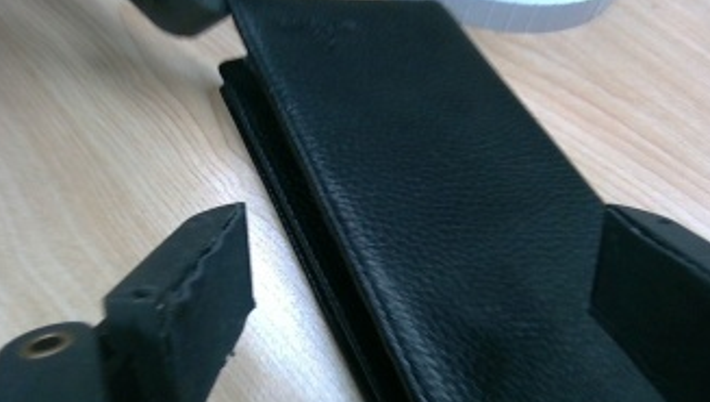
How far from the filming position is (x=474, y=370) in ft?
0.356

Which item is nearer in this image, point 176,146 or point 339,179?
point 339,179

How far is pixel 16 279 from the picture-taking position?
129mm

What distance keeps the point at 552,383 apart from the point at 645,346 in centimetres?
2.2

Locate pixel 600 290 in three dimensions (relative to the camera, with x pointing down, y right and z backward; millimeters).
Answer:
(18, 48, -90)

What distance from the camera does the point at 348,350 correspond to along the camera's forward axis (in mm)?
127

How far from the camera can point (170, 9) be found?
0.470 feet

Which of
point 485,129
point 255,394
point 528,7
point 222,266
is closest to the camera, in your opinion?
point 222,266

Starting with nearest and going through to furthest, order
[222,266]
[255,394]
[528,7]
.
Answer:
[222,266] < [255,394] < [528,7]

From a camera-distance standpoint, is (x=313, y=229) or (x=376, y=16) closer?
(x=313, y=229)

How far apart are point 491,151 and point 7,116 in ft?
0.507

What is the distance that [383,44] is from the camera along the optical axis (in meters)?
0.164

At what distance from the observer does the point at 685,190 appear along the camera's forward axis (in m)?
0.174

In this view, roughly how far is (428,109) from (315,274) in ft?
0.211

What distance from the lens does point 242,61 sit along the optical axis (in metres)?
0.172

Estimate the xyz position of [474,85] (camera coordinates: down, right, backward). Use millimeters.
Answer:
(-40, 42, -164)

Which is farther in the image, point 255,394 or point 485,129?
point 485,129

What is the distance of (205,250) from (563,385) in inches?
2.94

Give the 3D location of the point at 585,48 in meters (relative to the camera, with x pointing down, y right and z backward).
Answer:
(-0.071, 0.107, -0.213)

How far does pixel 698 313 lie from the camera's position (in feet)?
0.217

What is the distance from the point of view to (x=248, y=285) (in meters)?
0.091

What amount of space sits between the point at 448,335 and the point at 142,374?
0.235ft

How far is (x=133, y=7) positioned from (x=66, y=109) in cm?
5.5
